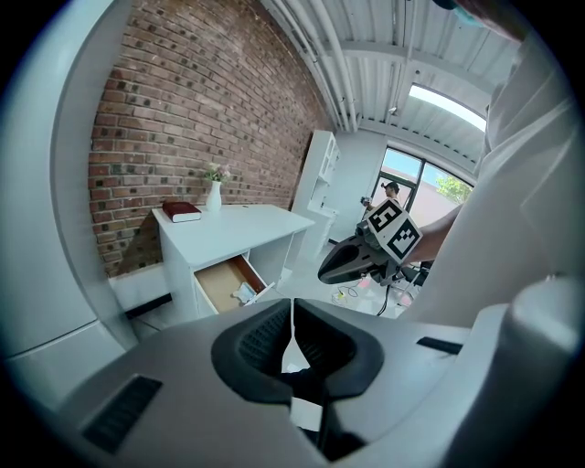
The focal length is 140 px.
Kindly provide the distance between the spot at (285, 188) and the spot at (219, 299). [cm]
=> 185
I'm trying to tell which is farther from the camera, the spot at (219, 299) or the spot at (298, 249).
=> spot at (298, 249)
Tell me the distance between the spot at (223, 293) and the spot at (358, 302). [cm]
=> 181
